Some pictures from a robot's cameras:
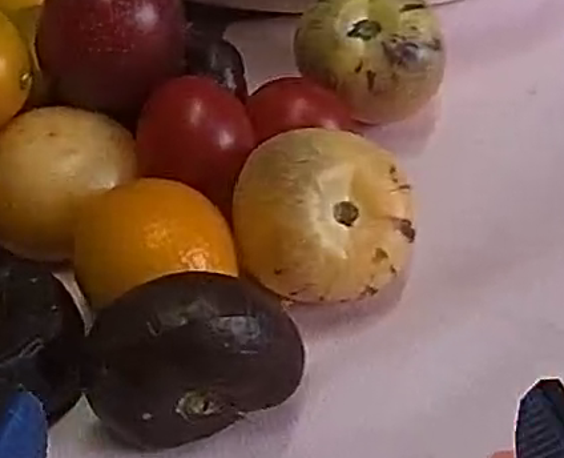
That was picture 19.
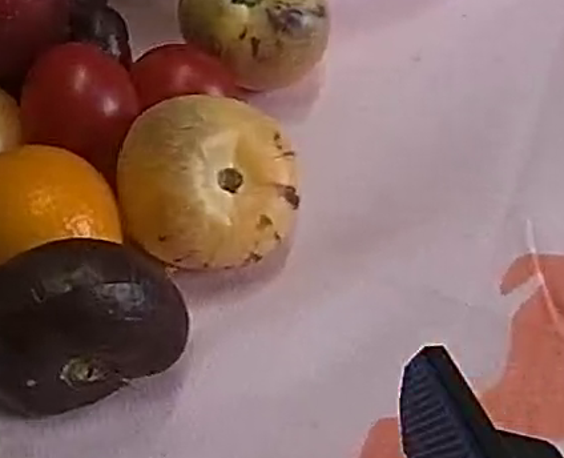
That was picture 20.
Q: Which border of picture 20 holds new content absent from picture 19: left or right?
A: Right.
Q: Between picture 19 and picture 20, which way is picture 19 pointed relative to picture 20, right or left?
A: Left.
